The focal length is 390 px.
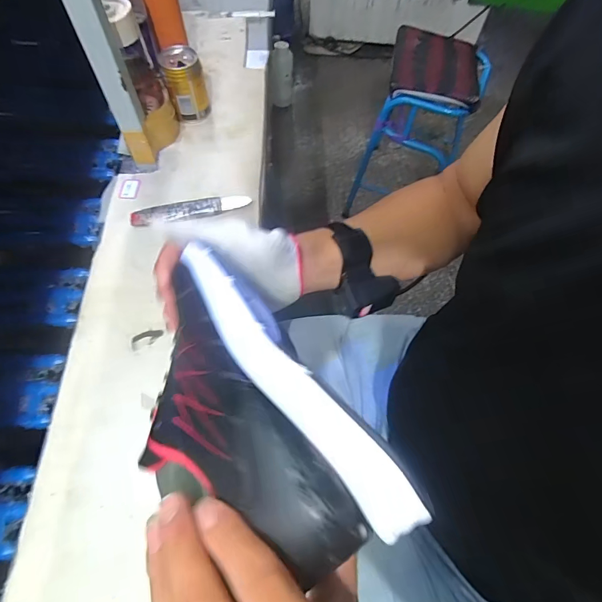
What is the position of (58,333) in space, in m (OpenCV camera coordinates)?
(-0.337, 0.046, 0.549)

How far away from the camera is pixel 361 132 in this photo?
5.497ft

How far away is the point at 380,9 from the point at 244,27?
1302mm

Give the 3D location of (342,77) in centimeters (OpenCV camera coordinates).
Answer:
(19.0, -102.5, 181.1)

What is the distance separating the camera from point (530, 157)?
261mm

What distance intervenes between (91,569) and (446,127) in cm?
174.6

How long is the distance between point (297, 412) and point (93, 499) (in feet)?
1.08

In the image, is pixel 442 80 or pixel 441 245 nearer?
pixel 441 245

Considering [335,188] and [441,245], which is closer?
[441,245]

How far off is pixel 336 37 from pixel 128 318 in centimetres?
185.7

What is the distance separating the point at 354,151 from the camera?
1626 millimetres

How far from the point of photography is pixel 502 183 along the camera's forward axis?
0.947ft

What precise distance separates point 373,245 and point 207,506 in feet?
0.97

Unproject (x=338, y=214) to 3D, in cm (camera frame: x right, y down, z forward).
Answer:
(14.4, -32.7, 149.2)

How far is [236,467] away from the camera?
0.652 ft

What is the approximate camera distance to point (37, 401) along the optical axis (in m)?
0.51

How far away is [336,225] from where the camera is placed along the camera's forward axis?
1.352 feet

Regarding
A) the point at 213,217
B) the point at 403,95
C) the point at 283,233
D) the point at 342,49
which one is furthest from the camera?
the point at 342,49

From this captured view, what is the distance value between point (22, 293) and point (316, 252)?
1.523 ft

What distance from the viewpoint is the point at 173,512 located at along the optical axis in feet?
0.65

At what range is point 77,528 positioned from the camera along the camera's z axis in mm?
386

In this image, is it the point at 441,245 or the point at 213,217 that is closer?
the point at 441,245

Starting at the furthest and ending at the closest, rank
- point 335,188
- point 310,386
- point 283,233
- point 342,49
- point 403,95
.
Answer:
point 342,49
point 335,188
point 403,95
point 283,233
point 310,386
